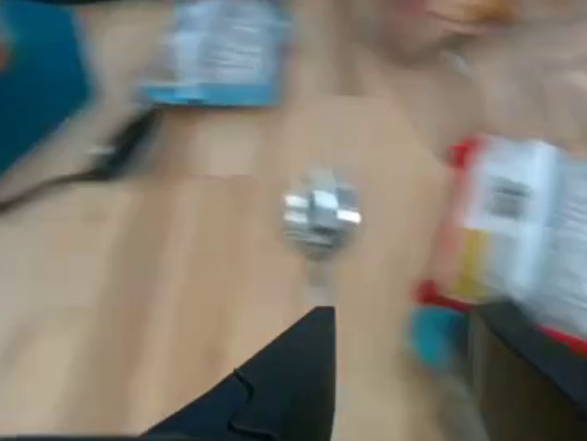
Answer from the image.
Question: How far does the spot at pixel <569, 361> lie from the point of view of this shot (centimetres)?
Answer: 7.3 cm

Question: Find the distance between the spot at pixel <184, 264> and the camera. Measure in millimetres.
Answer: 334 mm

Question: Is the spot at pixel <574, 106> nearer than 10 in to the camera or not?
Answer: no

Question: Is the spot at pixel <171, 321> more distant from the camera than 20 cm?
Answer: yes

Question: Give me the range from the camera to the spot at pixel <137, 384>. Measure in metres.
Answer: 0.284 m

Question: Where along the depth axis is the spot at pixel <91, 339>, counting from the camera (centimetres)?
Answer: 30.7 cm

